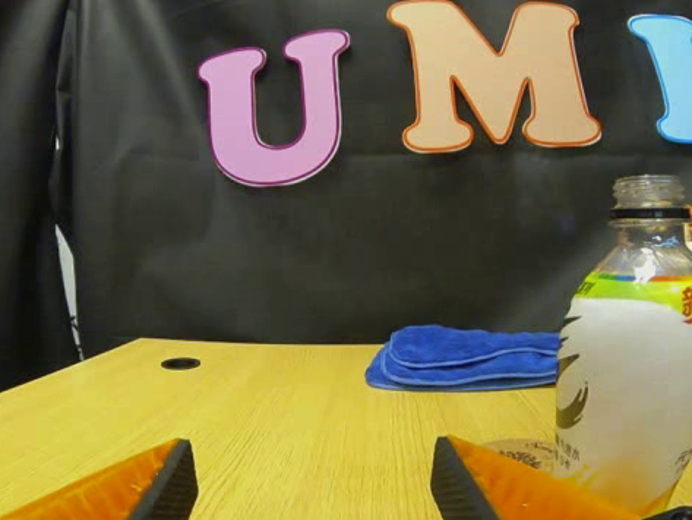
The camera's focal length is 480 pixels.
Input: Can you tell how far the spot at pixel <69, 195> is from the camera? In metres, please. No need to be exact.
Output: Estimated at 0.71m.
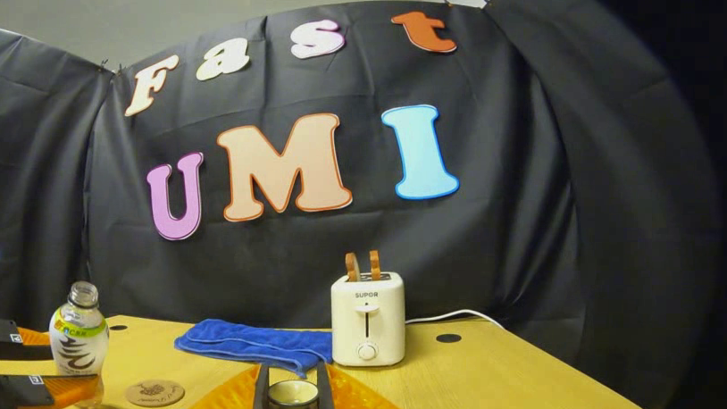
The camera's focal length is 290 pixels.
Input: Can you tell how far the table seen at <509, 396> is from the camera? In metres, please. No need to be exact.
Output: Estimated at 0.27m.
